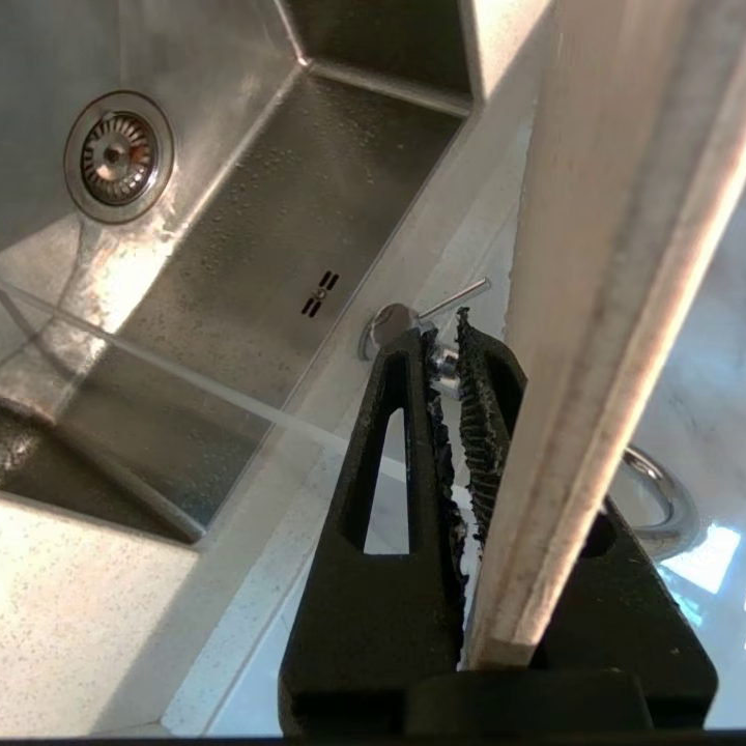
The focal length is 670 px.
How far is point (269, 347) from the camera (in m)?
0.646
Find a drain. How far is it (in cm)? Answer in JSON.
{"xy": [119, 141], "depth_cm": 60.8}
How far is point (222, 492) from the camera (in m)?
0.628
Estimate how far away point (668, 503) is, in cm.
55.6
